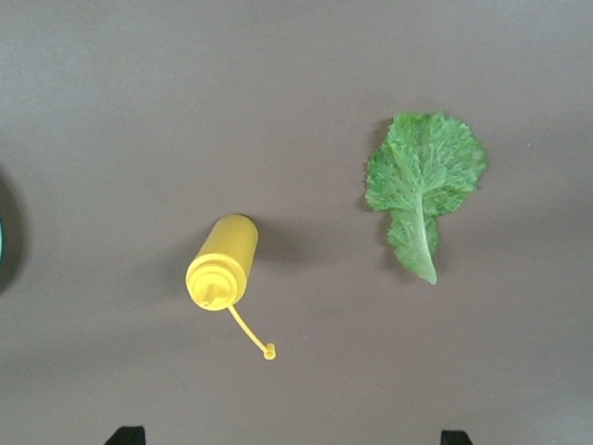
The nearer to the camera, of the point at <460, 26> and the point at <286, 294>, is the point at <460, 26>.
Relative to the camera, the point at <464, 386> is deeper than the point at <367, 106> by 86 mm.
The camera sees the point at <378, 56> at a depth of 485 mm.
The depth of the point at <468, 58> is 485 mm.
